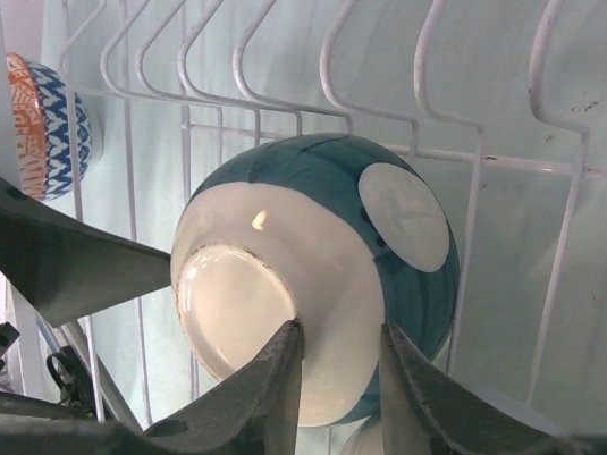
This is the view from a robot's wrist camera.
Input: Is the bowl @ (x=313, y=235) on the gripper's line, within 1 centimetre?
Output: No
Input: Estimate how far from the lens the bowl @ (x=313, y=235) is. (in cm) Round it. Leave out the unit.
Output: 15
